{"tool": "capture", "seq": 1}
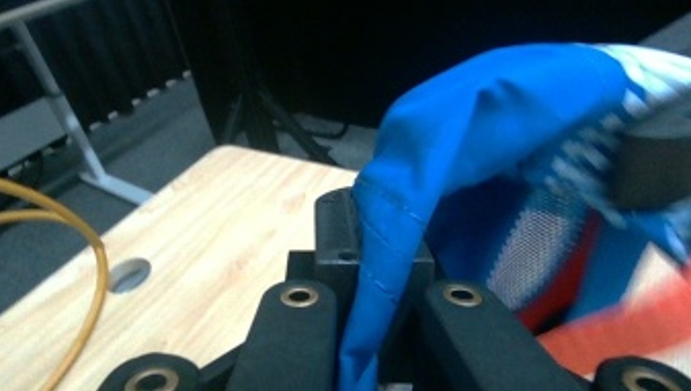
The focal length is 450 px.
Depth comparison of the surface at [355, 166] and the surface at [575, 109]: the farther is the surface at [355, 166].
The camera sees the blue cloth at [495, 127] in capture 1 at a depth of 9.2 cm.
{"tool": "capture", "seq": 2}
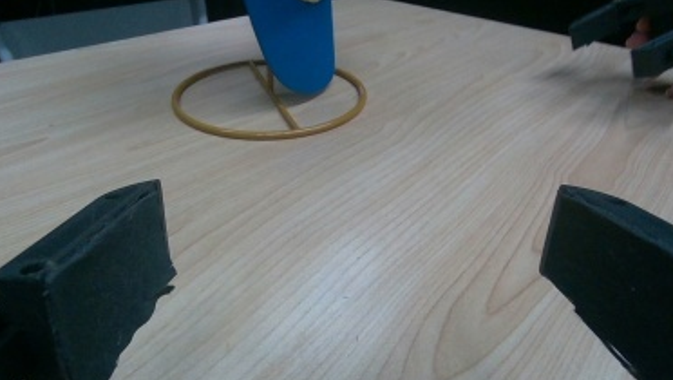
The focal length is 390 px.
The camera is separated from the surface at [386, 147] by 26.9 cm.
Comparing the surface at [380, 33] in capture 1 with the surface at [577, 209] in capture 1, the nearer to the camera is the surface at [577, 209] in capture 1.
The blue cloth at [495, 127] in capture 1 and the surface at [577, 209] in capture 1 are 2.9 cm apart.
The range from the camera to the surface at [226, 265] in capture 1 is 45.0 cm.
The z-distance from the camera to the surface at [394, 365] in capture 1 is 8.5 cm.
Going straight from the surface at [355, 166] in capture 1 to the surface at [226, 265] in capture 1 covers 122.6 cm.
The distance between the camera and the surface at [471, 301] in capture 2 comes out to 16.8 cm.
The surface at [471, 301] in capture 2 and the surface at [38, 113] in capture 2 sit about 32.8 cm from each other.
